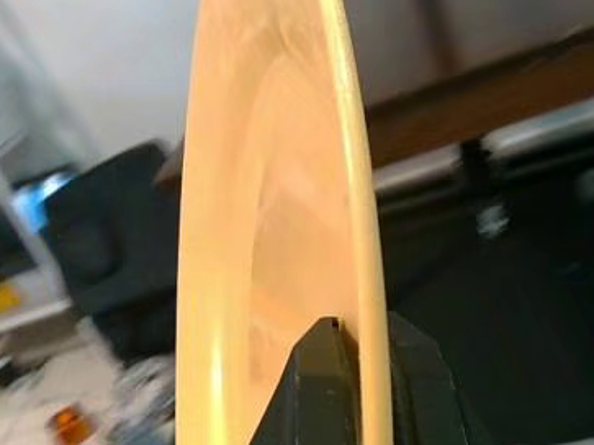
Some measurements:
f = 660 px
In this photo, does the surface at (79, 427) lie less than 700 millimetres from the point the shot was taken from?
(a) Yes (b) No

b

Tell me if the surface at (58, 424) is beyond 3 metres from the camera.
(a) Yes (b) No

b

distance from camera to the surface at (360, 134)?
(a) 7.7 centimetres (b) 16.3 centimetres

a

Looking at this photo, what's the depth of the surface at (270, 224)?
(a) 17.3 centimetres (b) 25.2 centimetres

a

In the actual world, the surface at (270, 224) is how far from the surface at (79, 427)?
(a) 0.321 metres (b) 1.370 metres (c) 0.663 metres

b

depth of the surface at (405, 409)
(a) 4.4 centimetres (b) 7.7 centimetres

b

